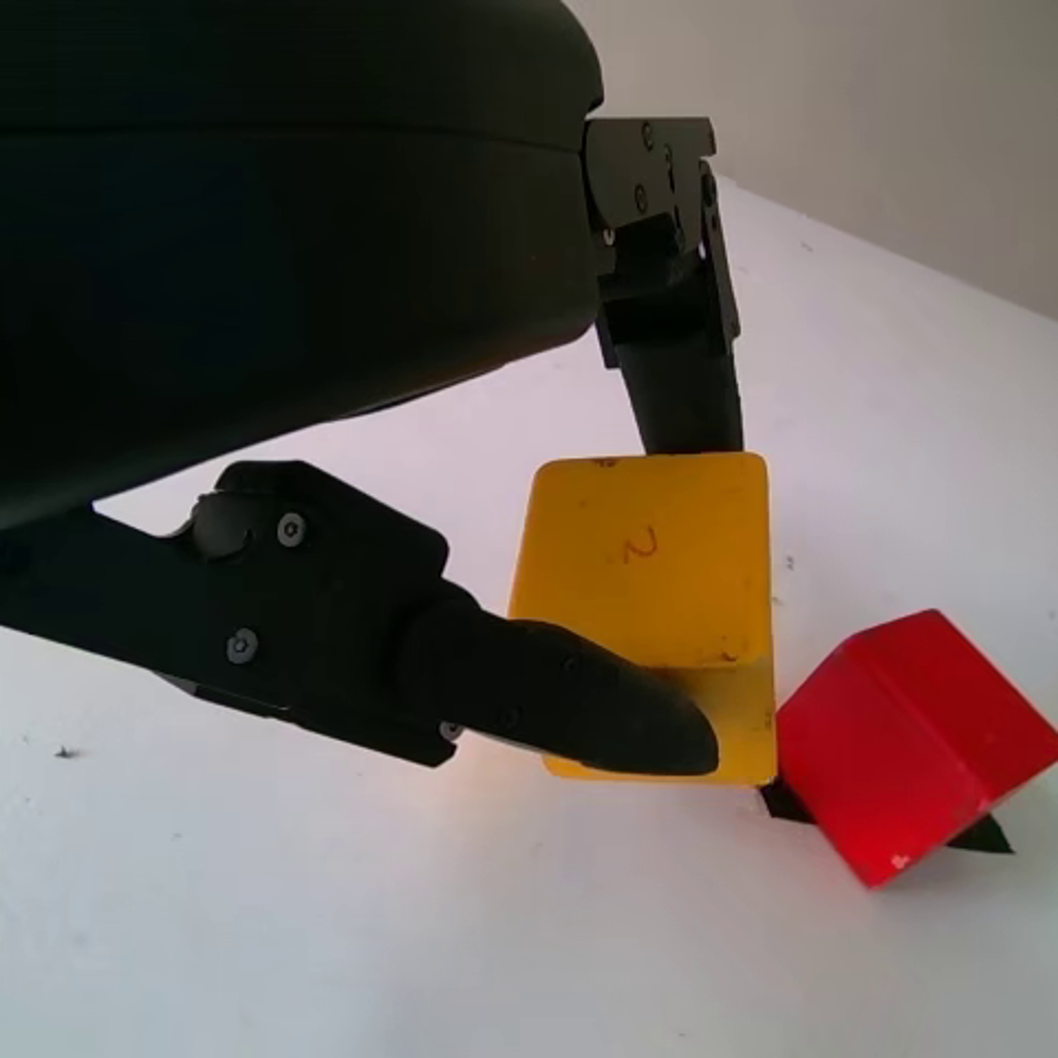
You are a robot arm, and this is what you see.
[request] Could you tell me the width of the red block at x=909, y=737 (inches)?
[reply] 2.4 inches
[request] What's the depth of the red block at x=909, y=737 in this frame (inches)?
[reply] 8.2 inches
